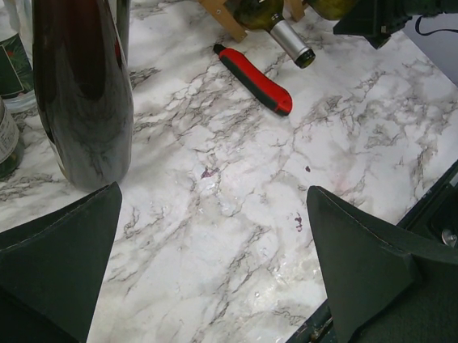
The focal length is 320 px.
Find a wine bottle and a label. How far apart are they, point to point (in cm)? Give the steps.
Wine bottle: at (82, 80), depth ≈ 20.5 cm
Label: at (4, 59), depth ≈ 29.7 cm
Gap in the image plane ≈ 12.4 cm
Depth gap = 29.7 − 20.5 = 9.2 cm
Distance = √(gap in the image plane² + depth gap²) = √(12.4² + 9.2²) = 15.4 cm
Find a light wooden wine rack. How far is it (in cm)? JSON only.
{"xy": [218, 9], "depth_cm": 42.0}
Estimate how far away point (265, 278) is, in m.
0.37
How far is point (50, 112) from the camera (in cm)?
22.8
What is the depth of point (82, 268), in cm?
10.9
